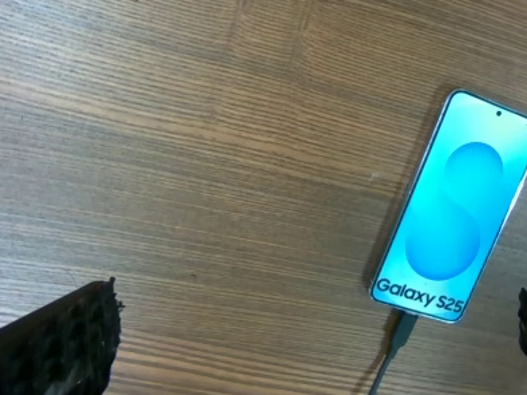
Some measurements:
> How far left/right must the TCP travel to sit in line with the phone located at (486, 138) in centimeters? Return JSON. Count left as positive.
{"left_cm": -10.0}
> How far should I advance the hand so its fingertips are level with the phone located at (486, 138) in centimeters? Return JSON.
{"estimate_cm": 17.9}
